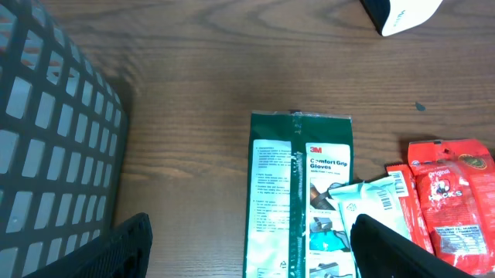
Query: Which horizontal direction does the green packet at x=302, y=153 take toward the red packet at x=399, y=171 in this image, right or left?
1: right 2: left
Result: 1
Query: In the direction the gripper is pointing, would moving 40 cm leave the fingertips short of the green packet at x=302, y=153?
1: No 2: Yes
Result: 1
